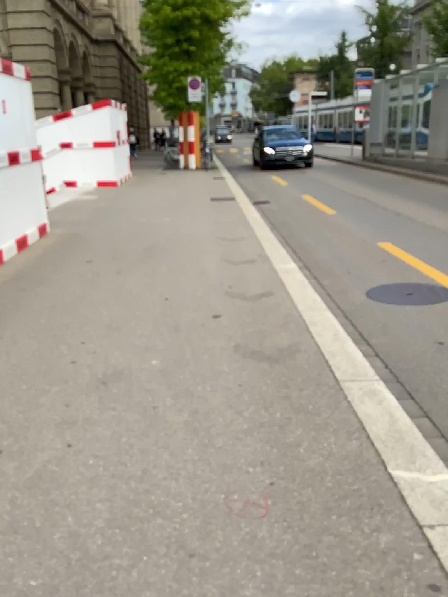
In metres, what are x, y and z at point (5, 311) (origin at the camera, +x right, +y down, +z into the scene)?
(-1.71, 0.10, 4.78)

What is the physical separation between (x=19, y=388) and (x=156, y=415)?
0.83m

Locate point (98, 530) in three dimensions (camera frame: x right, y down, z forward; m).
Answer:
(-0.44, 0.82, 2.13)

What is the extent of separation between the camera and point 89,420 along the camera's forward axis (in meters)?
2.93

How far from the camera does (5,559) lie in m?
1.98

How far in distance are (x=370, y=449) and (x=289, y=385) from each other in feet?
2.50

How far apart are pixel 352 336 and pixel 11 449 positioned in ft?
8.06

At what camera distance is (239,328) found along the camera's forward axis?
171 inches

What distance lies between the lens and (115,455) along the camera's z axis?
2624 millimetres

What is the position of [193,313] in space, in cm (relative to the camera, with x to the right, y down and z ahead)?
(-23, 12, 463)

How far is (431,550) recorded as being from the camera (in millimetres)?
2046

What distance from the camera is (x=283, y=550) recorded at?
2.04 metres

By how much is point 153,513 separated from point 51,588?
1.56 ft

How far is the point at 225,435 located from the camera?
2812mm

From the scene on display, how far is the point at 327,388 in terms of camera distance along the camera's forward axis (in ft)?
11.1

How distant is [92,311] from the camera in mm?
4709

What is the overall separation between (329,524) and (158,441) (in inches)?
35.4
